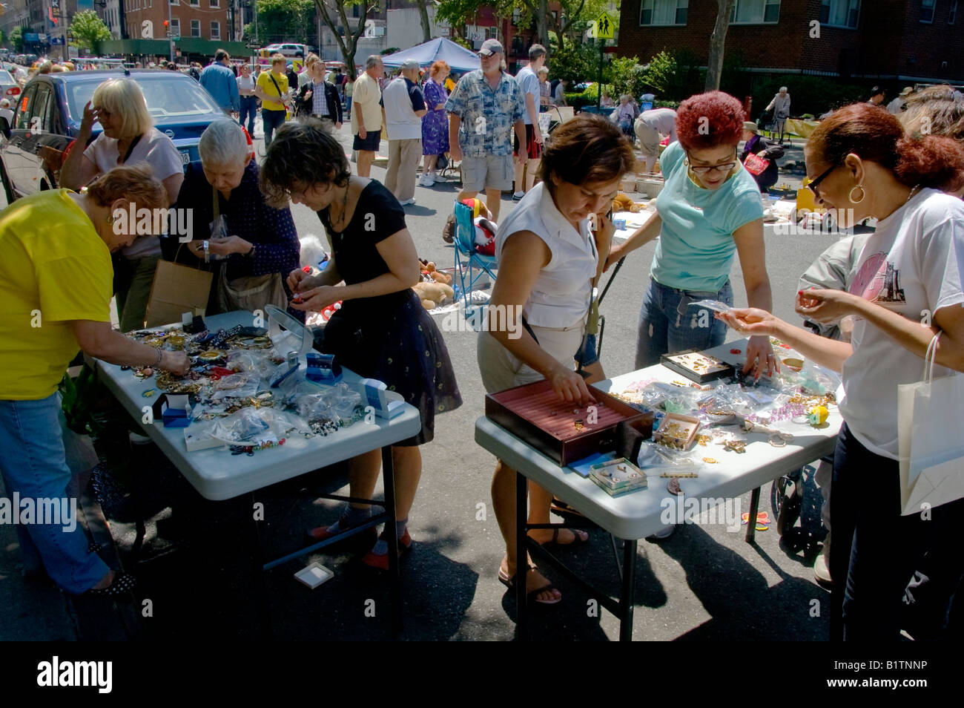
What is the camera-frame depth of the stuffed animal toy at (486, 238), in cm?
594.1
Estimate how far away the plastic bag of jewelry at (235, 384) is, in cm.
256.4
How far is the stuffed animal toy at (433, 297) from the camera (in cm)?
612.9
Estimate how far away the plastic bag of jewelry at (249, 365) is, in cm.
278.9
